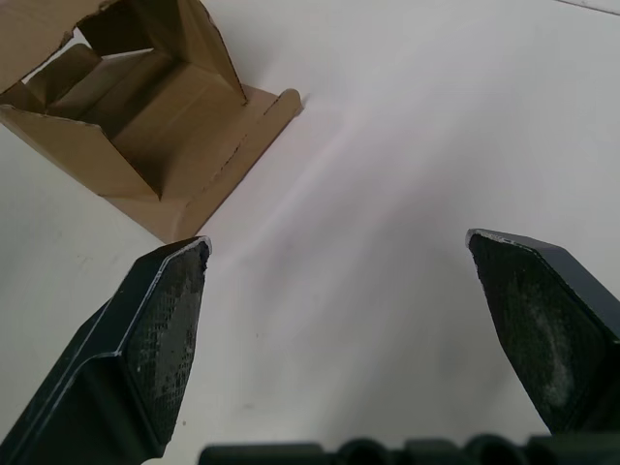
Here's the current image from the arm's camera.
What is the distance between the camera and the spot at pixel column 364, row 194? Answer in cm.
16.3 centimeters

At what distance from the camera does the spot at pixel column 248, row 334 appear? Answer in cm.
14.2 centimeters

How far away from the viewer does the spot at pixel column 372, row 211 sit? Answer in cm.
15.7 centimeters

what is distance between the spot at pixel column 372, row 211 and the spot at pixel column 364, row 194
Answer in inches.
0.4 inches

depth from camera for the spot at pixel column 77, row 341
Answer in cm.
6.0 centimeters

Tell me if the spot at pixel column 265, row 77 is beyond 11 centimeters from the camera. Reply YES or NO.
YES

